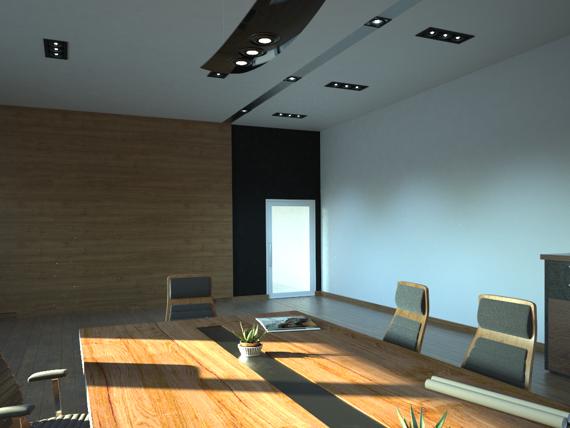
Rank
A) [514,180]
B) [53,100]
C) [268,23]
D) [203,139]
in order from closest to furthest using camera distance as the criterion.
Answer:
[268,23]
[514,180]
[53,100]
[203,139]

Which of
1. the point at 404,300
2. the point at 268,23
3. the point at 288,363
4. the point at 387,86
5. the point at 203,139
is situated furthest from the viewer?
the point at 203,139

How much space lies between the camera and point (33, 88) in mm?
7610

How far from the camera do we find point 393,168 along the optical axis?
8.70m

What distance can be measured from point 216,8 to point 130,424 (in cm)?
425

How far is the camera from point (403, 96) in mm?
8260

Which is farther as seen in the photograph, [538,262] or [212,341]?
[538,262]

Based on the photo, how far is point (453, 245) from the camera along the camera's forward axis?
24.3ft

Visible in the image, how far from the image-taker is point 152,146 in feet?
31.5

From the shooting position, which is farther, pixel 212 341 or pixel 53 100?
pixel 53 100

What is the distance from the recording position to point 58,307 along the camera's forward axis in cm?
894

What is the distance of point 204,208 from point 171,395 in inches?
316

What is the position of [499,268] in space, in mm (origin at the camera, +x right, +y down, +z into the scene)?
(2879, 430, 6615)

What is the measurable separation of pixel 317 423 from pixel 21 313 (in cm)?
835

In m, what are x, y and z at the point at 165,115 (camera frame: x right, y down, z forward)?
(-2.31, -2.33, 9.48)

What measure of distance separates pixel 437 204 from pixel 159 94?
15.7ft

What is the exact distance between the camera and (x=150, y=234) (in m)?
9.59

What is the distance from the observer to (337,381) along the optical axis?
2351mm

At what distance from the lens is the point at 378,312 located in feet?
29.2

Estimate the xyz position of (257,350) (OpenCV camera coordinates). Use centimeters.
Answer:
(-16, 65, 283)

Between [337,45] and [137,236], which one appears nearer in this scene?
[337,45]

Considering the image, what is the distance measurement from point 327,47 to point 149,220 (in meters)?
5.17

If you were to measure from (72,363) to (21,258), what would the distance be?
3895mm
